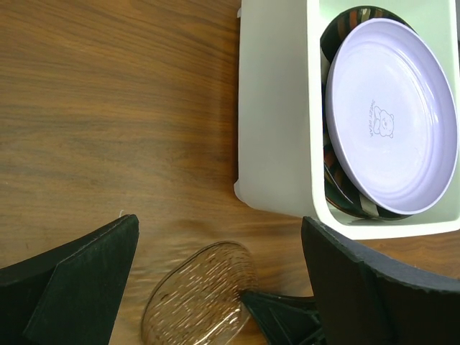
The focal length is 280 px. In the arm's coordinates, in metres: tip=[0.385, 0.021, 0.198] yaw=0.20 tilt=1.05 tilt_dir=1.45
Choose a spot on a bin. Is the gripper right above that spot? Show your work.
Bin: at (277, 108)
Going straight down, the gripper lands at: (142, 215)
Error right in the picture ≈ 0.098 m
Error up in the picture ≈ 0.104 m
Picture right, in the arm's axes = (cos(yaw), sin(yaw)) = (cos(0.20), sin(0.20)) = (0.980, 0.199)
Picture up, in the arm's axes = (-sin(yaw), cos(yaw)) = (-0.199, 0.980)
Move = error right × picture right + error up × picture up = 0.098 × (0.980, 0.199) + 0.104 × (-0.199, 0.980) = (0.075, 0.121) m
Target = tip + move = (0.385, 0.021) + (0.075, 0.121) = (0.460, 0.142) m
Length of the move = √(0.075² + 0.121²) = 0.142 m
Lined up (within 0.02 m)? 0.142 ≥ 0.02, so no
